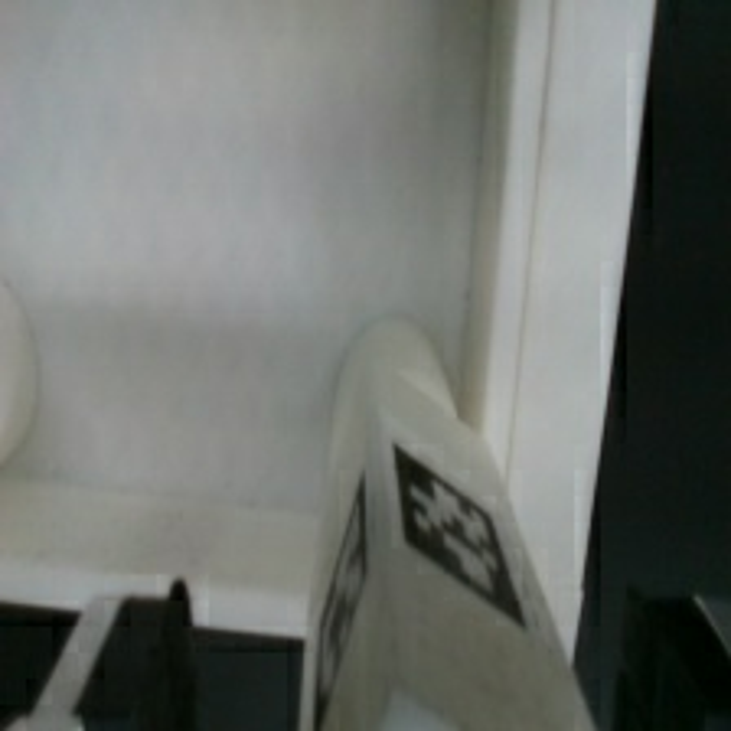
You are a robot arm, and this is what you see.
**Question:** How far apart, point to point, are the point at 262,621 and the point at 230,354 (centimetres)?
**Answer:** 4.3 centimetres

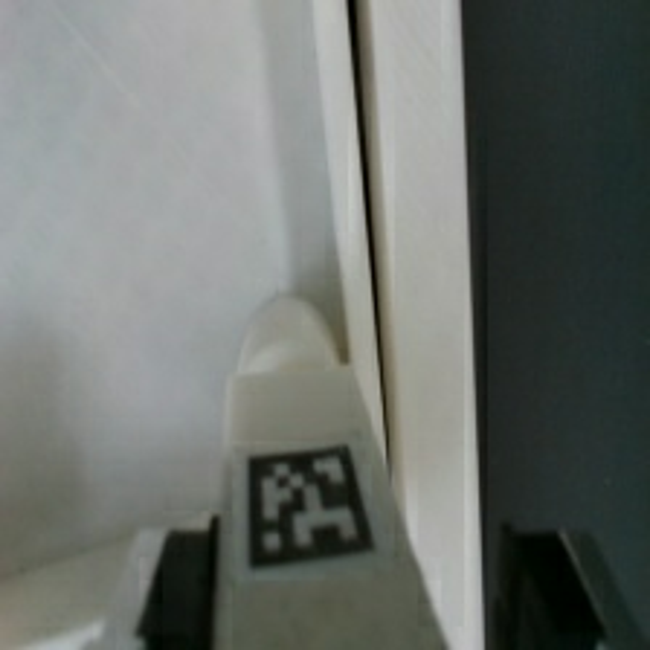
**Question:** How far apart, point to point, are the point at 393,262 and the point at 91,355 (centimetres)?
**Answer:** 9.5 centimetres

